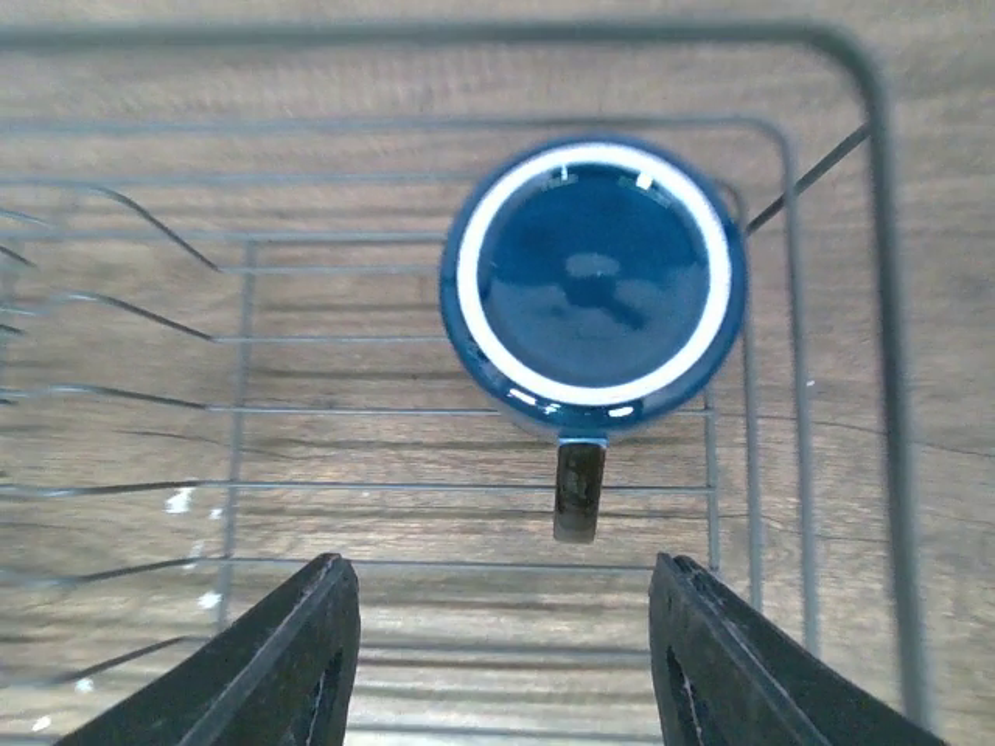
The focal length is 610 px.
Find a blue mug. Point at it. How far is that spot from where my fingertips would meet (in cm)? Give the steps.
Where the fingertips would meet: at (504, 591), depth ≈ 9.5 cm
Blue mug: at (593, 272), depth ≈ 16.0 cm
Ahead = object depth - fingertip depth = 16.0 - 9.5 = 6.5 cm
Right of the fingertips ≈ 2.4 cm
Down from the fingertips ≈ -6.1 cm
Distance = √(ahead² + right² + down²) = √(6.5² + 2.4² + (-6.1)²) = 9.2 cm
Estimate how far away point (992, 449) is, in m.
0.248
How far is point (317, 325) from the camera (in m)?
0.273
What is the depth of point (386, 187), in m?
0.282
